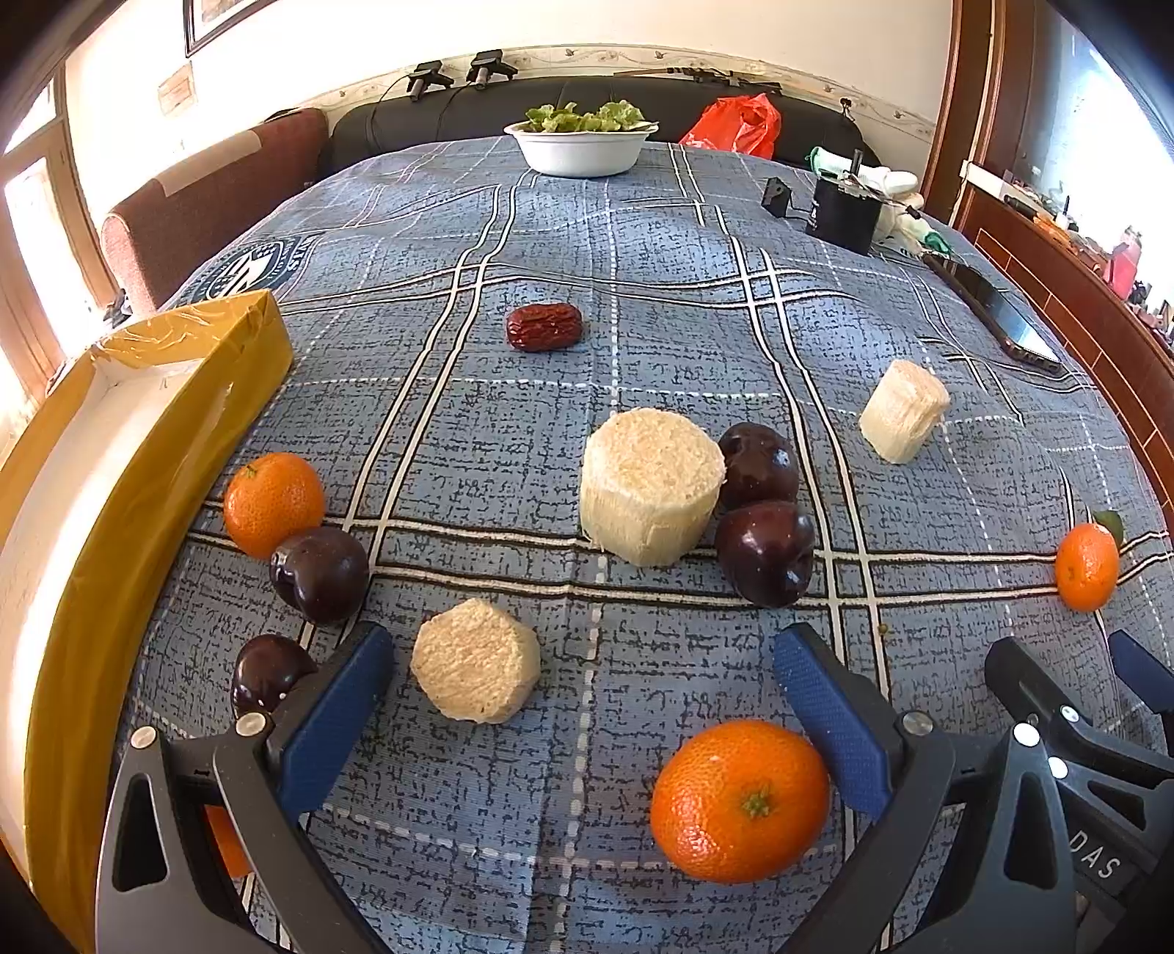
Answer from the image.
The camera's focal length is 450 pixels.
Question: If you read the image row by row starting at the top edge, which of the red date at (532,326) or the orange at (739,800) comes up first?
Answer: the red date

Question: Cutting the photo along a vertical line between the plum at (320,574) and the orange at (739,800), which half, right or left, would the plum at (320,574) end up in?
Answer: left

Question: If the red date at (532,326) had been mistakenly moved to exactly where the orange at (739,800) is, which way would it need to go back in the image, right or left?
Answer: left

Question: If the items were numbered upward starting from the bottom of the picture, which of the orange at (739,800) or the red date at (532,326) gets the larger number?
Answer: the red date

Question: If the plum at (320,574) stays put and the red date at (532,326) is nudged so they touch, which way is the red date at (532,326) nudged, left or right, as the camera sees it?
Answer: left

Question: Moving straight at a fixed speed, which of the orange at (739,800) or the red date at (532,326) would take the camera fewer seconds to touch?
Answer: the orange

